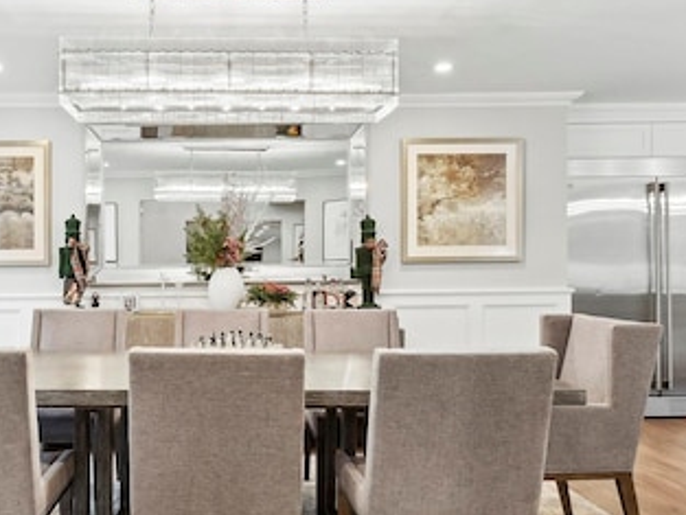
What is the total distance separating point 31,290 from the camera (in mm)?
5335

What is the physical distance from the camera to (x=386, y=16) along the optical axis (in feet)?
12.6

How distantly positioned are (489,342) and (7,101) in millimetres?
3941

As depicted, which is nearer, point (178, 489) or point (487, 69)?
point (178, 489)

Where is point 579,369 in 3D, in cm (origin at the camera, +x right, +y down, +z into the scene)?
(100, 48, 356)

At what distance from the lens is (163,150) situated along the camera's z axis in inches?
211

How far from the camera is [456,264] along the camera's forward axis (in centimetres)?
591

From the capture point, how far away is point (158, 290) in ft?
17.8

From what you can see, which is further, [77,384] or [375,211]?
[375,211]

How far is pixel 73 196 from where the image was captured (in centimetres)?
537

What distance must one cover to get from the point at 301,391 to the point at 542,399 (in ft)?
2.21

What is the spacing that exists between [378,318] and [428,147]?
2.21m

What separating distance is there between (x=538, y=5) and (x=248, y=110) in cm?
144

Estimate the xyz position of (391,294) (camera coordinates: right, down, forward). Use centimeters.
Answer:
(33, 27, 576)

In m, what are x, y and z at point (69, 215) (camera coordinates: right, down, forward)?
(-1.99, -0.30, 5.36)

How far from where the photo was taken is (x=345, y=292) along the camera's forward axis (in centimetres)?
554

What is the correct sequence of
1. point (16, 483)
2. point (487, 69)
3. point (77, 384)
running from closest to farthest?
point (16, 483) → point (77, 384) → point (487, 69)

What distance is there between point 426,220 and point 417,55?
5.04 ft

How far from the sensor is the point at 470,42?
439cm

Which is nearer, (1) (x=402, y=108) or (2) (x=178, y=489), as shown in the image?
(2) (x=178, y=489)

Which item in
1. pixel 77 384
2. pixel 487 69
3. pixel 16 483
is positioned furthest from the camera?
pixel 487 69

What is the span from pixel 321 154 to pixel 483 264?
57.2 inches

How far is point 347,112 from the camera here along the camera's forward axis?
11.8 ft
